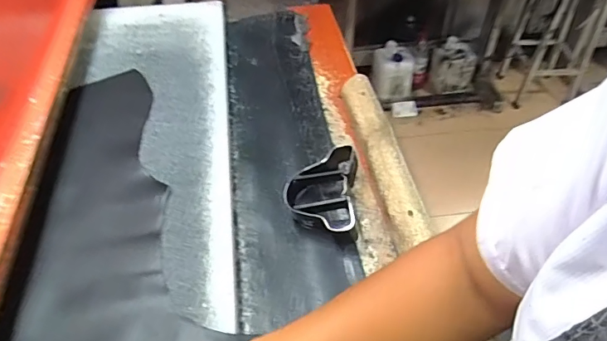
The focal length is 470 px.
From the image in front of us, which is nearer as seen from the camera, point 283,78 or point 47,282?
point 47,282

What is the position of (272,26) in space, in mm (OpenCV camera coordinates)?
(-58, -269, 898)

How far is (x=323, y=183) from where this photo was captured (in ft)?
2.007

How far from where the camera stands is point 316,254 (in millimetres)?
554

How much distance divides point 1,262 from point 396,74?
82.08 inches

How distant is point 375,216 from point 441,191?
177.2 cm

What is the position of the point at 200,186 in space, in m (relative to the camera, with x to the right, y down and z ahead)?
(-0.129, 0.020, 0.594)

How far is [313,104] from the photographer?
724 millimetres

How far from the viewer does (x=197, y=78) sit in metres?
0.755

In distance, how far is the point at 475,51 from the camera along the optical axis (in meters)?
2.326

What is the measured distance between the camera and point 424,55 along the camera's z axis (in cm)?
231.0

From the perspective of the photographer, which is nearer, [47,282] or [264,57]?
[47,282]

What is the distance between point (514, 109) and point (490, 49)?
334 millimetres

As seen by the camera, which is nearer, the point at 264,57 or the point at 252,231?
the point at 252,231

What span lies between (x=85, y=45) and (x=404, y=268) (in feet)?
2.241

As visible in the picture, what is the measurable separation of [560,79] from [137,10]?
2.122 meters

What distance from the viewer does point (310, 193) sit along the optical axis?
61.6 cm

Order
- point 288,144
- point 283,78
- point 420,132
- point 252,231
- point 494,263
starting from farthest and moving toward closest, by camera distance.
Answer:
1. point 420,132
2. point 283,78
3. point 288,144
4. point 252,231
5. point 494,263

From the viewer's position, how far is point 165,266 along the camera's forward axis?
1.672 feet

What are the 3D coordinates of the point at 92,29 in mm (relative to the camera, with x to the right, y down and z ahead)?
(-371, -248, 857)

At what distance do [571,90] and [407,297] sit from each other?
2.409 meters

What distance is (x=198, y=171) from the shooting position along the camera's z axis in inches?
24.16

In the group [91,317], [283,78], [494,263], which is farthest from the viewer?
[283,78]
